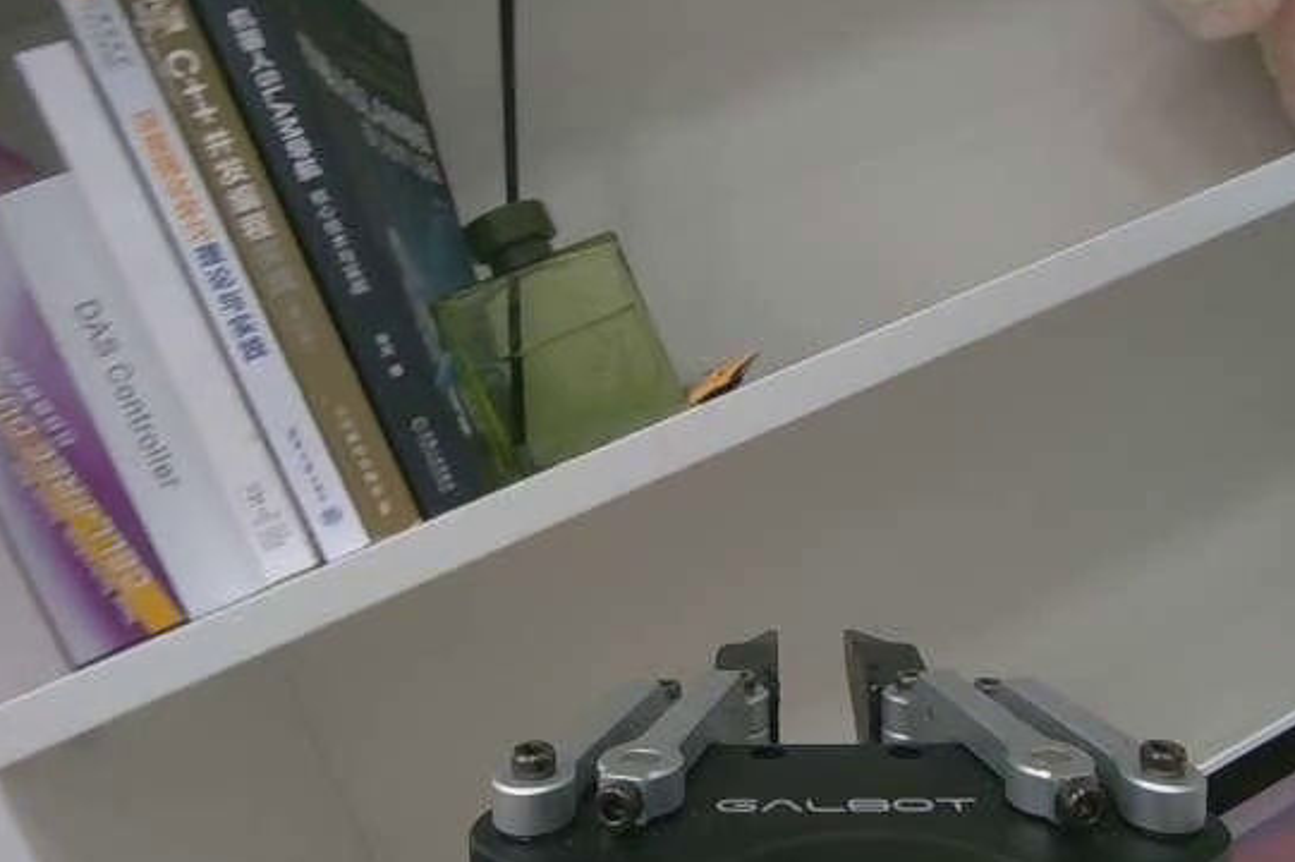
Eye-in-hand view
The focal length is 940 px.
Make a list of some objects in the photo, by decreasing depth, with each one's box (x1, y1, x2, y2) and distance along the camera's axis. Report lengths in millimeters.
1. green glass diffuser bottle: [433, 201, 685, 479], 419 mm
2. book: [17, 43, 316, 615], 343 mm

